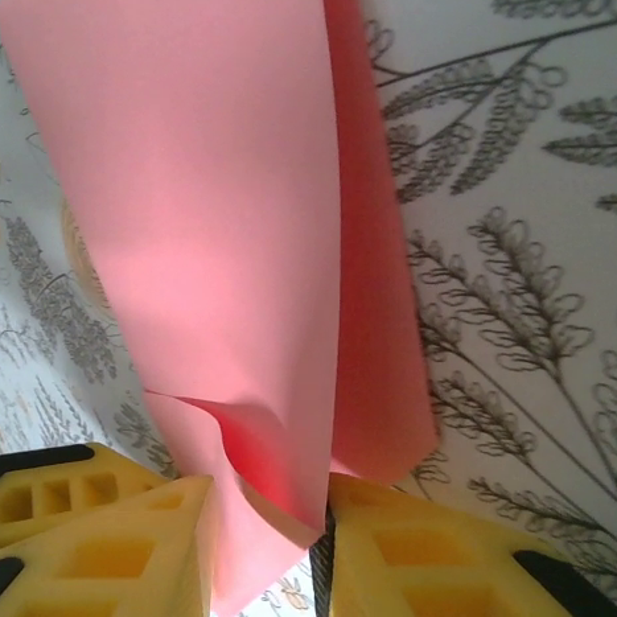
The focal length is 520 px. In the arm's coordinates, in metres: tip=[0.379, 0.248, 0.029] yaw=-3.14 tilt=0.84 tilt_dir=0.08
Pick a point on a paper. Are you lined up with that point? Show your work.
Paper: at (180, 98)
Going straight down, the gripper lands at: (292, 476)
Offset right in the image ≈ -0.030 m
Offset up in the image ≈ 0.065 m
Image right, in the arm's axes = (cos(yaw), sin(yaw)) = (cos(-3.14), sin(-3.14)) = (-1.000, -0.002)
Image up, in the arm's axes = (-sin(yaw), cos(yaw)) = (0.002, -1.000)
Move = offset right × image right + offset up × image up = -0.030 × (-1.000, -0.002) + 0.065 × (0.002, -1.000) = (0.030, -0.065) m
New position = tip + move = (0.379, 0.248) + (0.030, -0.065) = (0.409, 0.183) m
Distance to move = √(0.030² + (-0.065)²) = 0.072 m
Lined up (within 0.02 m)? 0.072 ≥ 0.02, so no
